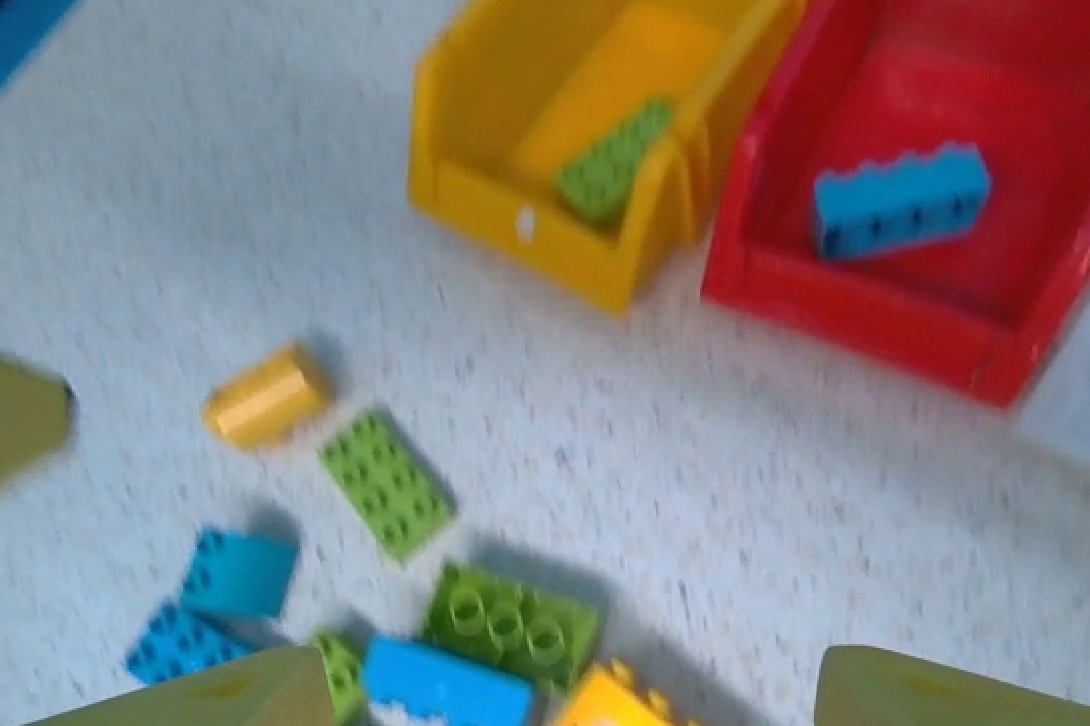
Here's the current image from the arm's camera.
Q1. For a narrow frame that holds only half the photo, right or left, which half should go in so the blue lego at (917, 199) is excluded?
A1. Left.

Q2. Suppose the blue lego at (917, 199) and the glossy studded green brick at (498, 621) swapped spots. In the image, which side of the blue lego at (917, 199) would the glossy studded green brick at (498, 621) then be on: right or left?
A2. Right.

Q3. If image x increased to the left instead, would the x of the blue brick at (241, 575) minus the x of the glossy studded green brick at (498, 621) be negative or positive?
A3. Positive.

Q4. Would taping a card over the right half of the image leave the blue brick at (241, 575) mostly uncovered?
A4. Yes.

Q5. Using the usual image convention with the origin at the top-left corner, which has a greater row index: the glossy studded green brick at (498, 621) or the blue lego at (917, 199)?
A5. The glossy studded green brick.

